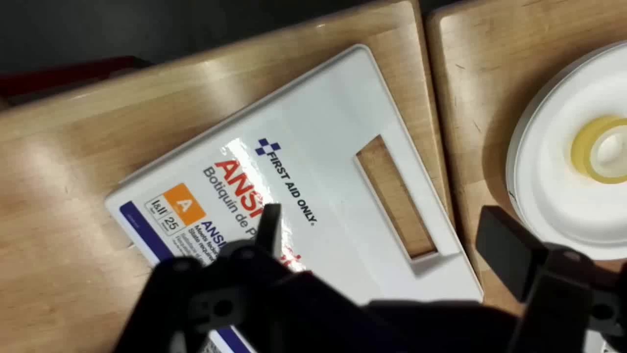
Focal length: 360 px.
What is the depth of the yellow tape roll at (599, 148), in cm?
24.2
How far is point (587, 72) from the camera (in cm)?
23.6
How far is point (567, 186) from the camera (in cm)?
25.8
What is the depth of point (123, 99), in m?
0.252
